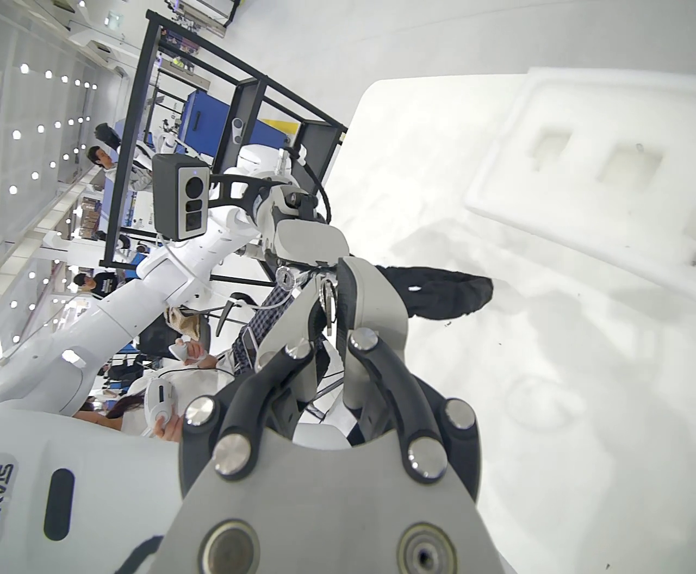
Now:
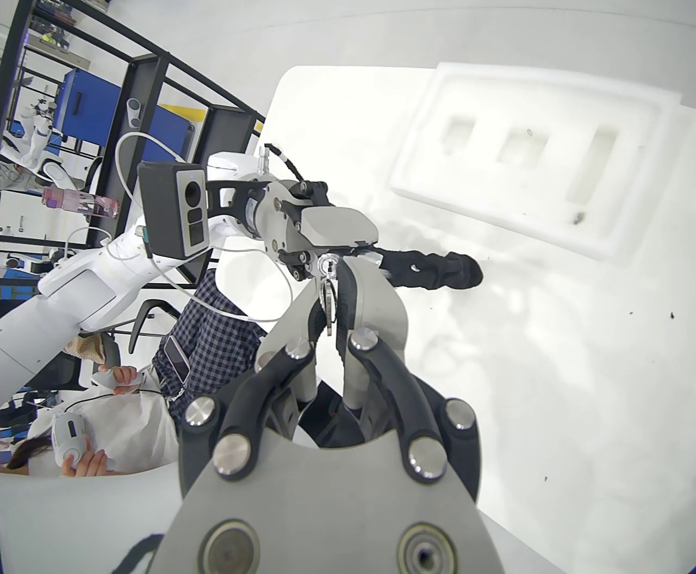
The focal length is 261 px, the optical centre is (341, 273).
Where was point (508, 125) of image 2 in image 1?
[614, 138]
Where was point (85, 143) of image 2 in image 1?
[201, 155]
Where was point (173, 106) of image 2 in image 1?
[274, 120]
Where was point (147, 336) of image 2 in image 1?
[233, 322]
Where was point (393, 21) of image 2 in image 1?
[489, 23]
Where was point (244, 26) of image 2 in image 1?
[339, 42]
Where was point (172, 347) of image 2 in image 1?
[248, 337]
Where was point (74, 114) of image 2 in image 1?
[194, 130]
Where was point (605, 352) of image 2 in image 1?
out of view
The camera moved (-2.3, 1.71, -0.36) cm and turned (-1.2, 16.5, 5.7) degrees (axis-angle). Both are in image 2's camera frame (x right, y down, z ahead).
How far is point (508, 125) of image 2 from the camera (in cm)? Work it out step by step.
Match in image 1: (614, 138)
Lens distortion: too large to triangulate
Depth by eye ≈ 34.7 cm
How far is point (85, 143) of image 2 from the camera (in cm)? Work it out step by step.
Match in image 1: (201, 155)
Lens distortion: too large to triangulate
Depth by eye ≈ 230.7 cm
